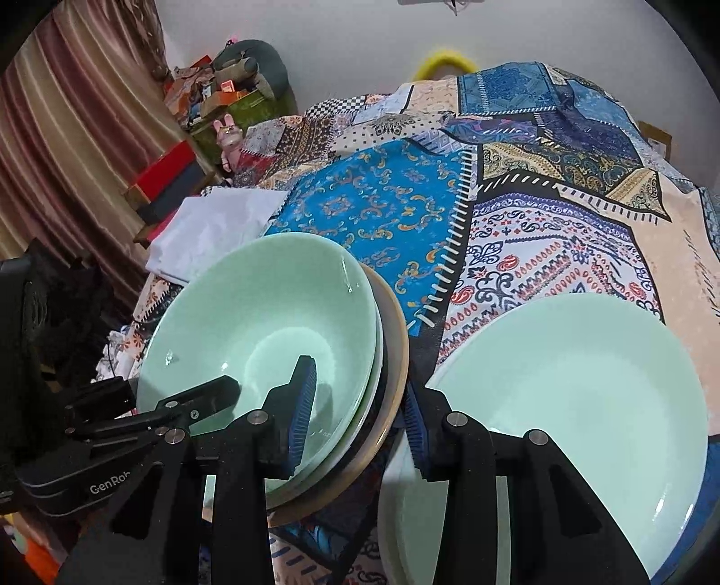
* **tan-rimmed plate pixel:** [396, 360]
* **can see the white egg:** 0
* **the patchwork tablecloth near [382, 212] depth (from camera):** 257 mm
